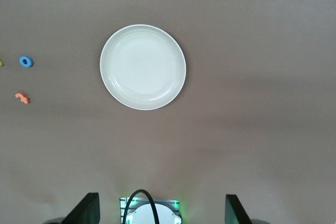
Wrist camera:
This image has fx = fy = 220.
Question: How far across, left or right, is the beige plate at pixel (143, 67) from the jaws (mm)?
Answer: Left by 69mm

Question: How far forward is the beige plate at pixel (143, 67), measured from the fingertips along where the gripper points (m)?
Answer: 0.370m

